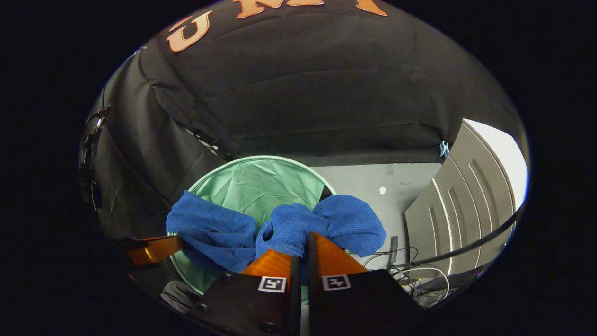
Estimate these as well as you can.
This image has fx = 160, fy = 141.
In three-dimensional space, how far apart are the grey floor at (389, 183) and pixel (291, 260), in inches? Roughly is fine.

around 41 inches

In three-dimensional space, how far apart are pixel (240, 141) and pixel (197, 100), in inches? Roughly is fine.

around 17 inches

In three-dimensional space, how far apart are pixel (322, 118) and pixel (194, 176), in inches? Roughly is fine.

around 38 inches

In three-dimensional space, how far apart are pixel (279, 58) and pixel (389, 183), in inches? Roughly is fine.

around 42 inches

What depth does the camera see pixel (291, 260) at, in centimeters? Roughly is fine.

around 9 centimeters

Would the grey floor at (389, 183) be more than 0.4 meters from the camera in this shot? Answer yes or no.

yes

